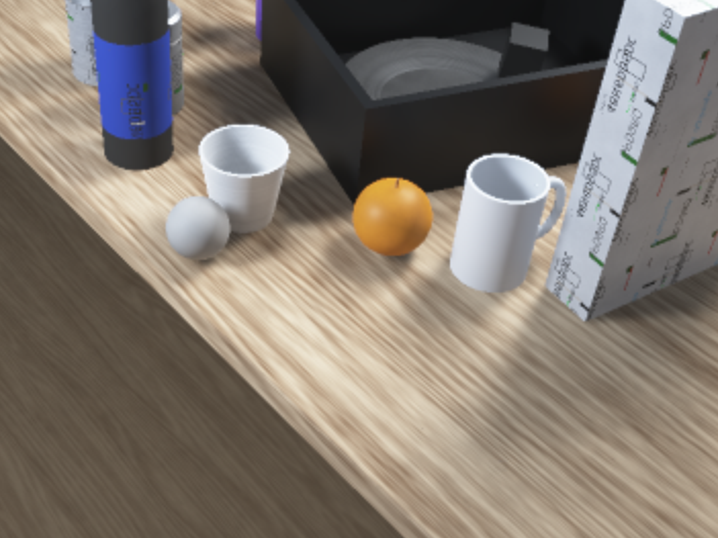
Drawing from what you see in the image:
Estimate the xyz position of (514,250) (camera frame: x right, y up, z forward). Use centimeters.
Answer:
(14.3, 1.7, 100.0)

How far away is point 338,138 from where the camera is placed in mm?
1117

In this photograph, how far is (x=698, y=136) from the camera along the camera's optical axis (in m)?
0.92

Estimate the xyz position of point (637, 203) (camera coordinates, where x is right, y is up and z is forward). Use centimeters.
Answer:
(23.6, 5.5, 93.2)

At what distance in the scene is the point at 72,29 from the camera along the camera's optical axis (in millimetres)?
1204

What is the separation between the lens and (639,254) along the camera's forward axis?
989mm

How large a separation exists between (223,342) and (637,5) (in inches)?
17.47

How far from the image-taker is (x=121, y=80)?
3.470ft

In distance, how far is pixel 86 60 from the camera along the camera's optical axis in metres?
1.22

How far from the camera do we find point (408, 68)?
1.32m

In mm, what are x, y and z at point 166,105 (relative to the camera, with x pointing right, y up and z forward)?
(-201, 171, 1104)

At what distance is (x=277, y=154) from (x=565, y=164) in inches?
13.26

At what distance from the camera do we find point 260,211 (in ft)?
3.45

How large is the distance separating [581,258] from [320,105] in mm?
337

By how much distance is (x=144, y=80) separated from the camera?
1062 millimetres
